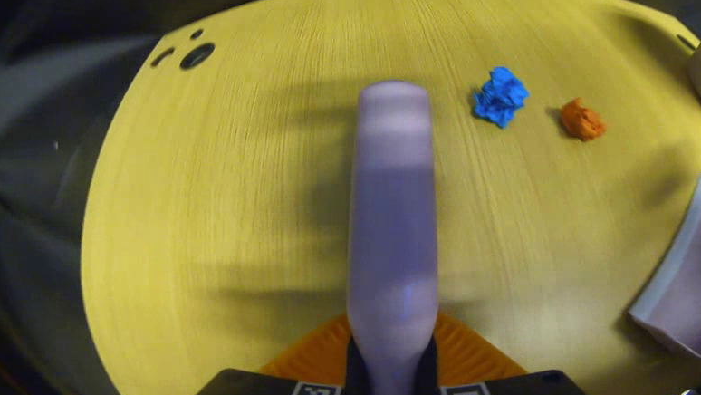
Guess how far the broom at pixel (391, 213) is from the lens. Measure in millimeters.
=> ~114 mm
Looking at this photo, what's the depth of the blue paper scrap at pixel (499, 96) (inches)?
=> ~7.1 in
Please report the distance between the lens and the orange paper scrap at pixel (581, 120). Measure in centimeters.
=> ~16.2 cm
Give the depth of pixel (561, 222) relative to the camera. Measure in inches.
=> ~6.2 in
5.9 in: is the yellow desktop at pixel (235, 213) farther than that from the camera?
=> yep
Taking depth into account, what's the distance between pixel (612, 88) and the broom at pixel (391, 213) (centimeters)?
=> ~28.6 cm
